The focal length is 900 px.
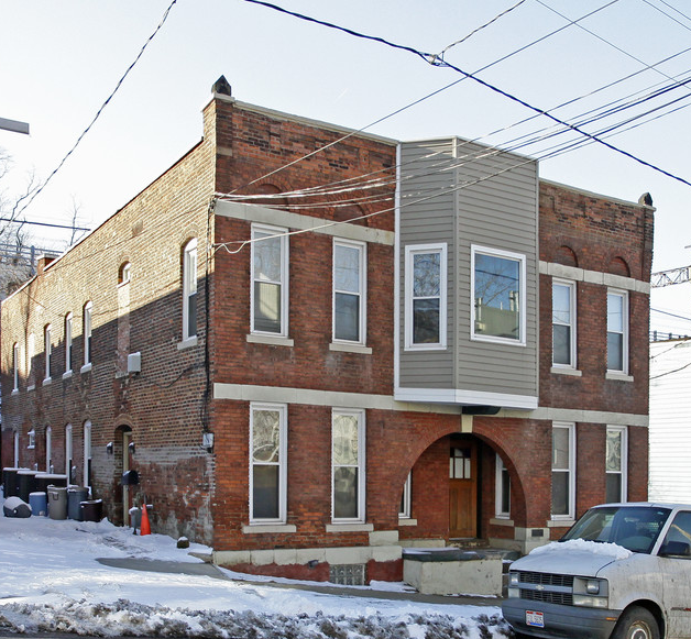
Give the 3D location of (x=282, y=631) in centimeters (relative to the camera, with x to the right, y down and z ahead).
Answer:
(-71, 352, 1010)

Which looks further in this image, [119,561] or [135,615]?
[119,561]

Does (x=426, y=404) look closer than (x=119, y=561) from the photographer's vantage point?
No

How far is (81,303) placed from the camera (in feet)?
73.6

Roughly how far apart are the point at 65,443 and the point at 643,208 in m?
15.6

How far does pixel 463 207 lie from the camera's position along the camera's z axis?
1729 centimetres

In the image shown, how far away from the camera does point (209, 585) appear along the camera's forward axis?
1229cm

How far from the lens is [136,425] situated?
18197mm

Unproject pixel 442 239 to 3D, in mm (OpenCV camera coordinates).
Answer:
(1841, -1519, 17156)

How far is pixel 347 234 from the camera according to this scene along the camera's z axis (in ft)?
54.9

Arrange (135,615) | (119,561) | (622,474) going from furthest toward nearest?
1. (622,474)
2. (119,561)
3. (135,615)

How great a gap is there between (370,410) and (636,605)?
7.56 metres

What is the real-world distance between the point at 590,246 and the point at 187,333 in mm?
9471

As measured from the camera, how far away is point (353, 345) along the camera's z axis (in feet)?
54.7

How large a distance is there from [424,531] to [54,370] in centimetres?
1199

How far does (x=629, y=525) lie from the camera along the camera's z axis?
1070cm

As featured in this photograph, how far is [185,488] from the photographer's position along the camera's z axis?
15.8 m

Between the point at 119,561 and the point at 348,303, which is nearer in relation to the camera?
the point at 119,561

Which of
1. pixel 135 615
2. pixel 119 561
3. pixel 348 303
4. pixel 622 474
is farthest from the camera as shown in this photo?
pixel 622 474

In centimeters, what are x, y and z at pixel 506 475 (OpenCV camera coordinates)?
(355, 345, 1994)

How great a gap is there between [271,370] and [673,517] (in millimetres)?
7374

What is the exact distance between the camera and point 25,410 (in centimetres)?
2746

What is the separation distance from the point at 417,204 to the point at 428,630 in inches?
353
